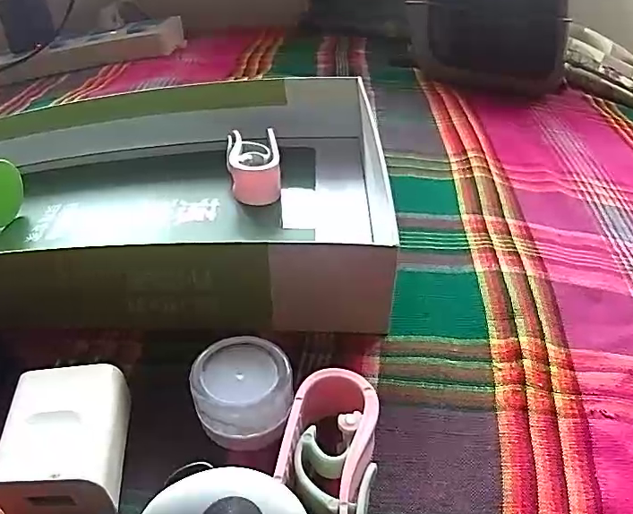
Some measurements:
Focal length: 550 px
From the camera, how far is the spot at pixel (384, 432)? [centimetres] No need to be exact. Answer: The spot at pixel (384, 432) sits about 15 cm away.
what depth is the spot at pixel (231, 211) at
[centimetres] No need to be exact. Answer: 23 cm.
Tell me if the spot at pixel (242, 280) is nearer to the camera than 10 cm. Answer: No.
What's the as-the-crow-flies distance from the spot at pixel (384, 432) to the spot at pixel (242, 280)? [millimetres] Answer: Straight line: 61 mm.
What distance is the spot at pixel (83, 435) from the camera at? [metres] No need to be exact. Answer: It's 0.12 m away.
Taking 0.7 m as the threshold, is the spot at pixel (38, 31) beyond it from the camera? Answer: No.
